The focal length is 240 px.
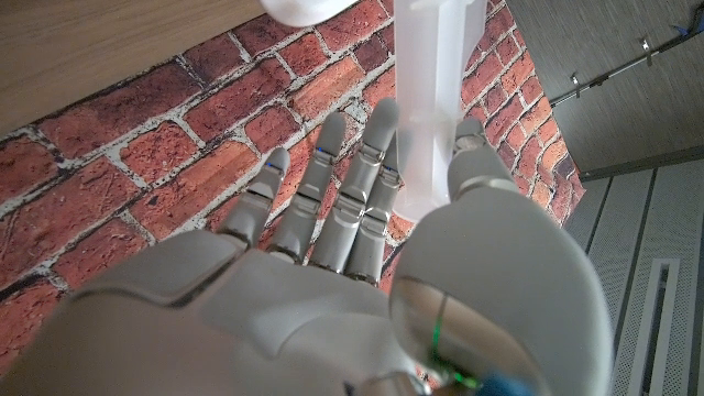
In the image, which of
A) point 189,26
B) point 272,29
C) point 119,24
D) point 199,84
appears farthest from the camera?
point 272,29

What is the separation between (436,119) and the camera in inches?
4.39

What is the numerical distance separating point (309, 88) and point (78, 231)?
381 mm

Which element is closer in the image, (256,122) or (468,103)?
(256,122)

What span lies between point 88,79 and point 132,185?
12.5cm

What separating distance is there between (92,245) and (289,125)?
310mm

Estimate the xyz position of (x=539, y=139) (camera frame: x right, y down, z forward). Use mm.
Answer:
(575, -196, 770)

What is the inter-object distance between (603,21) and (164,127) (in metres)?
2.004

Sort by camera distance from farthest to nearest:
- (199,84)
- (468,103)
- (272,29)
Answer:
(468,103) → (272,29) → (199,84)

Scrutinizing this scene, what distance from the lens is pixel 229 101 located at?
1.320 ft

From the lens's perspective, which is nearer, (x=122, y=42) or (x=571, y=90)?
(x=122, y=42)

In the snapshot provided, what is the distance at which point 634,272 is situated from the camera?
1130 millimetres

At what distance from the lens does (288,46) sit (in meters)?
0.452

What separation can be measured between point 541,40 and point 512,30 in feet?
3.419

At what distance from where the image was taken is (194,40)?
1.228 feet

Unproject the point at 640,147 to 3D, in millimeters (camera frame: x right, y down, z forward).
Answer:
(1756, -335, 1513)

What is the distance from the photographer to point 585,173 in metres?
1.768

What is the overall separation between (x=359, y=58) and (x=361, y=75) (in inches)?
1.36

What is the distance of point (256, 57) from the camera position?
1.399 ft

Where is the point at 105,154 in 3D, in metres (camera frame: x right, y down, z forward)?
(-0.337, -0.064, 0.328)

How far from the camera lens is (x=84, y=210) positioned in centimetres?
31.5

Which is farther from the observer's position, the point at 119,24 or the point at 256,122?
the point at 256,122

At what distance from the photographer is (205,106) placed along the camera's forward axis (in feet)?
1.272
